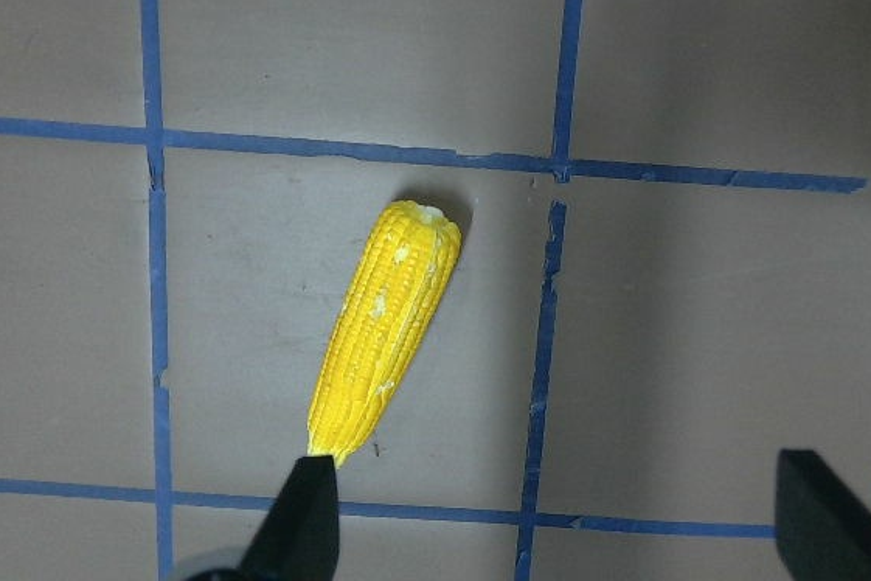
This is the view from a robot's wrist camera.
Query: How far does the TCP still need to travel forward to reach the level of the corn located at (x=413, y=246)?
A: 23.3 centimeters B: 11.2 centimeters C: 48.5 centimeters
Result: A
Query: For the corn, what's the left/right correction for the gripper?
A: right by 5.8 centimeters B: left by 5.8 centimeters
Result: B
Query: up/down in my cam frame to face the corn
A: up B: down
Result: A
